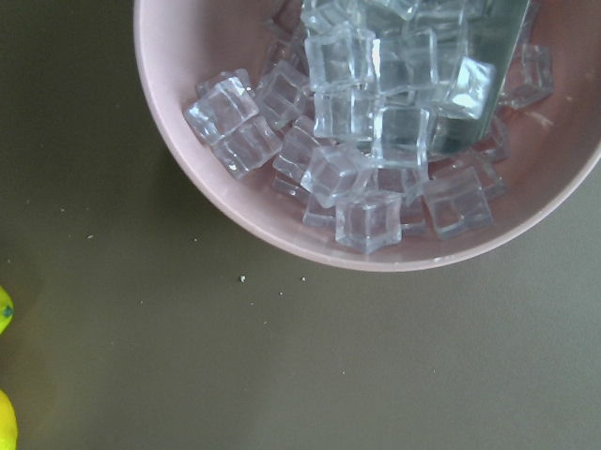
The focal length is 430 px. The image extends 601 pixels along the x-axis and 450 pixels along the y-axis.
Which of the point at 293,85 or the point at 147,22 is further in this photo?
the point at 293,85

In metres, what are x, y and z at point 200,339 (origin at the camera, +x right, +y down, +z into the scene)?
(-0.062, 0.072, 0.268)

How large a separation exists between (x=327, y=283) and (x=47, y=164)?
0.191m

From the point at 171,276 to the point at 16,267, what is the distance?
0.324ft

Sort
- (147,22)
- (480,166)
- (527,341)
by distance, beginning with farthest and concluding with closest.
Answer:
(527,341), (480,166), (147,22)

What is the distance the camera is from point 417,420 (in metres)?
0.263

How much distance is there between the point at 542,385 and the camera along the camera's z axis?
0.261 m

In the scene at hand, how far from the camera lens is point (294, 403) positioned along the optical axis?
265 mm

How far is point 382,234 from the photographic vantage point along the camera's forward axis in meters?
0.189

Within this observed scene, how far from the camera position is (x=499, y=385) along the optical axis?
262 mm

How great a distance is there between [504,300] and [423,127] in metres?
0.141

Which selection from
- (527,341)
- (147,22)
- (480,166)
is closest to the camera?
(147,22)

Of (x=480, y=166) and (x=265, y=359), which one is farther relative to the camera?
(x=265, y=359)

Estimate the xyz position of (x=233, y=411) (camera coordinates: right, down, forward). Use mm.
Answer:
(-42, 115, 267)

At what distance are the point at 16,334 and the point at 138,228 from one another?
10.2 cm

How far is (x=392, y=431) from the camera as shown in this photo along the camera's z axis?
0.263 metres

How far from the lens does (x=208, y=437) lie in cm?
26.7

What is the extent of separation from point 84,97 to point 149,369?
0.175m

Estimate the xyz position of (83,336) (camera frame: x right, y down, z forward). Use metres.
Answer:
(-0.136, 0.070, 0.270)

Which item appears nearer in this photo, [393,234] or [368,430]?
[393,234]

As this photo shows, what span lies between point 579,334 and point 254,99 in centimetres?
23.4

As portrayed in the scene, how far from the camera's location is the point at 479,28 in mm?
180

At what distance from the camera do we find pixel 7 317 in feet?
0.797
